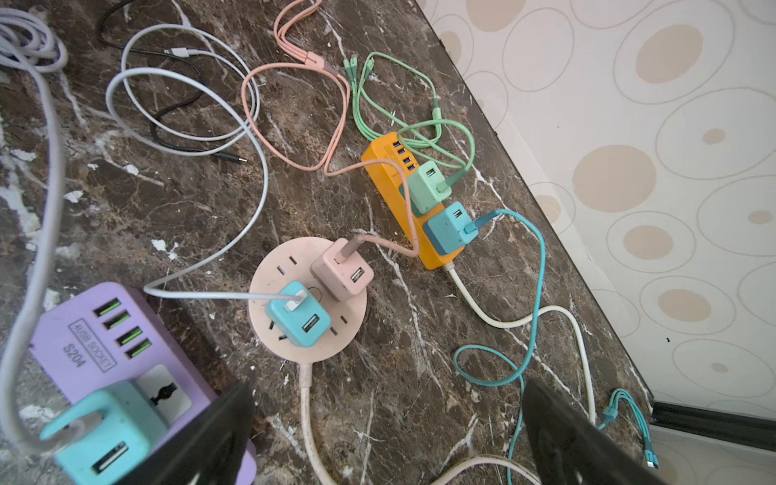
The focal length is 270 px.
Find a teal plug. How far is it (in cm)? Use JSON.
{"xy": [445, 228], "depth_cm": 28.0}
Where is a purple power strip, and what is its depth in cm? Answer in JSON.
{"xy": [82, 357], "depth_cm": 16.1}
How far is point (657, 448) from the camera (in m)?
0.498
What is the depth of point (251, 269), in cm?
24.4
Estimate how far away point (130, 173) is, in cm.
22.1
